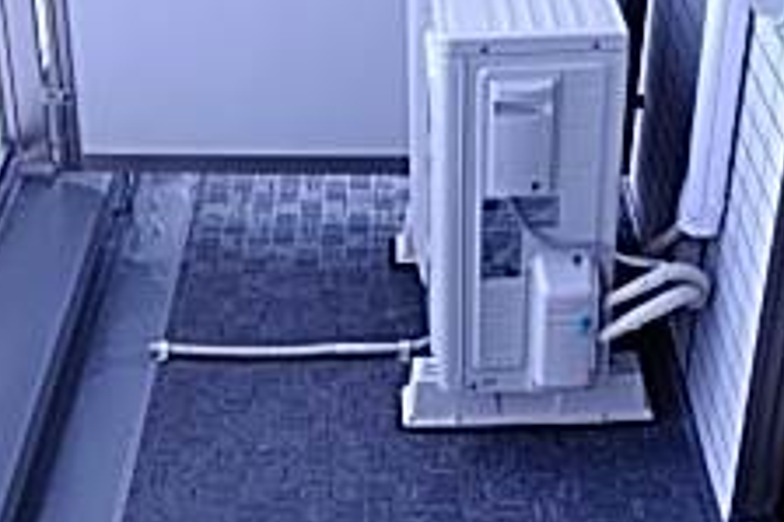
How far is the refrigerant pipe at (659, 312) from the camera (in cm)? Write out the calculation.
Edges: (600, 335), (704, 292)
True size: about 16.9 cm
Size in the image = sqrt((704 - 600)^2 + (335 - 292)^2) = 113 px
Focal length: about 1750 px
Depth = focal length * true size / size in the image = 1750 * 16.9 / 113 = 261.7 cm
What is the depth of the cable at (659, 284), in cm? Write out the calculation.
Edges: (612, 289), (710, 289)
True size: about 14.3 cm
Size in the image = 710 - 612 = 98 px
Depth = focal length * true size / size in the image = 1750 * 14.3 / 98 = 255.4 cm
